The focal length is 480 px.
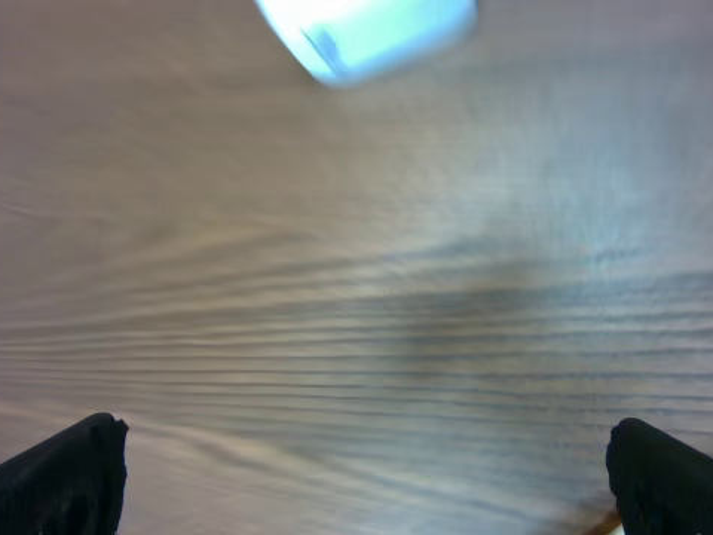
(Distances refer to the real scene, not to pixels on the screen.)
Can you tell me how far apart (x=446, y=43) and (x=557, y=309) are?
0.471 feet

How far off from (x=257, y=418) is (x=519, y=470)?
0.141m

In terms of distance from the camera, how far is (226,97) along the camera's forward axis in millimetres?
282

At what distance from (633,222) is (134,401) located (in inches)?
11.59

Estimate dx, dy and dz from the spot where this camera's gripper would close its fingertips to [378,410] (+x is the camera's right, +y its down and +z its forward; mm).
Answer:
(7, 40, 155)

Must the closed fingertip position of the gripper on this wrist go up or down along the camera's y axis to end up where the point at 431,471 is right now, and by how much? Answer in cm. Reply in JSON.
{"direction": "down", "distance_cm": 6.9}

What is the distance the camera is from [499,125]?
0.232m

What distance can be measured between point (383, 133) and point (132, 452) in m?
0.242

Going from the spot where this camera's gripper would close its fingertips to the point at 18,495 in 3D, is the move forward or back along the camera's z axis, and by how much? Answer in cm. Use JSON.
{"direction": "back", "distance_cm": 2.6}

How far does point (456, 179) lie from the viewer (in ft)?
0.783

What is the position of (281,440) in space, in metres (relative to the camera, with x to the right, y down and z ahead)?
(-0.041, 0.095, 0.268)

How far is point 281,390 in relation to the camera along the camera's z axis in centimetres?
26.8

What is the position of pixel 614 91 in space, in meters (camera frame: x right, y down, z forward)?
(0.120, -0.082, 0.216)

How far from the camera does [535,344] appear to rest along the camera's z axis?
22.6cm

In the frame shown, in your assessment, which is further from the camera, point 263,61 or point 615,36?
point 263,61

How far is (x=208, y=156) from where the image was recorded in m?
0.285

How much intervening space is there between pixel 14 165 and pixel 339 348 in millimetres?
261

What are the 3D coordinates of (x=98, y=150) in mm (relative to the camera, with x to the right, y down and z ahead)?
(-163, -74, 311)

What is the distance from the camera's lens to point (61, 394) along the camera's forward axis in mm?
318

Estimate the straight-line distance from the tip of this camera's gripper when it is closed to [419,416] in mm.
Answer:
157

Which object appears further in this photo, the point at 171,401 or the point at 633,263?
the point at 171,401

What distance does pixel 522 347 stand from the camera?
22.8 centimetres

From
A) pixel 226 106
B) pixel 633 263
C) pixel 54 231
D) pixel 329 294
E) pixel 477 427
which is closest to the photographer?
pixel 633 263

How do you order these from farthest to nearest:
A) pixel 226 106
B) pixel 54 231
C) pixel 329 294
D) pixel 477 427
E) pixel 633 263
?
pixel 54 231 → pixel 226 106 → pixel 329 294 → pixel 477 427 → pixel 633 263

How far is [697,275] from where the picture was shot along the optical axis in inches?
8.05

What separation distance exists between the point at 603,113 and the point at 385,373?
164 mm

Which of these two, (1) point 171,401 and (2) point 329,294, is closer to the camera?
(2) point 329,294
